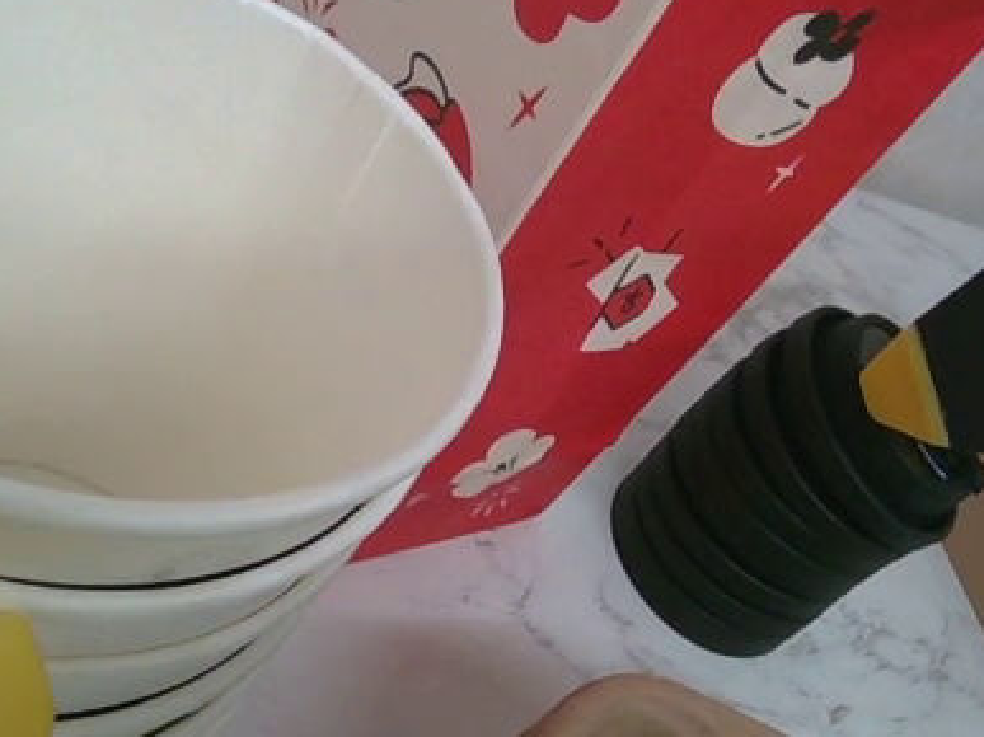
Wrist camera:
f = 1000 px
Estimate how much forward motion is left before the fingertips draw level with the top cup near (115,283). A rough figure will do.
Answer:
8 centimetres.
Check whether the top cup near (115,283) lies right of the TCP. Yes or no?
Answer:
No.
